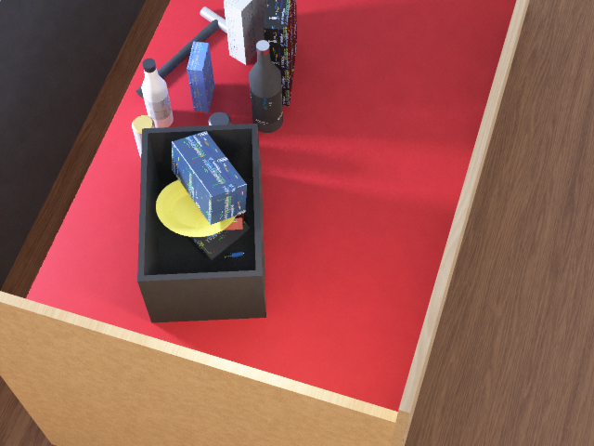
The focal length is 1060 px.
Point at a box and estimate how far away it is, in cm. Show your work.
Location: (209, 177)
Endpoints: (182, 139), (235, 214)
Span in pixels = sqrt((235 - 182)^2 + (214 - 139)^2) = 92 px
Physical span ≈ 21.0 cm
Distance = focal length * physical span / span in pixels = 1060 * 21.0 / 92 = 242.0 cm
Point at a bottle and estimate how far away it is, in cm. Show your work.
Location: (265, 91)
Endpoints: (250, 87), (281, 85)
Span in pixels = sqrt((281 - 250)^2 + (87 - 85)^2) = 31 px
Physical span ≈ 7.2 cm
Distance = focal length * physical span / span in pixels = 1060 * 7.2 / 31 = 246.2 cm
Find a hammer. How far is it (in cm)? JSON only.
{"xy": [186, 50], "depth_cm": 272.3}
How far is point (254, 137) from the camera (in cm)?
236.0
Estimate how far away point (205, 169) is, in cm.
227.8
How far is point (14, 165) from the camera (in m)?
2.99
